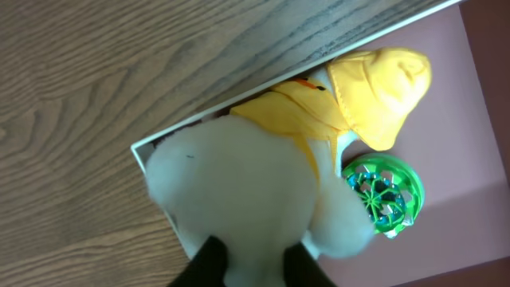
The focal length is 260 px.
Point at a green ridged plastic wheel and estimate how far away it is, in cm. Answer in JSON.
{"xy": [385, 182], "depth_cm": 16.4}
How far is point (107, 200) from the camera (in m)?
0.23
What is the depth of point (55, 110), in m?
0.21
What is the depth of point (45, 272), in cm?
25.3
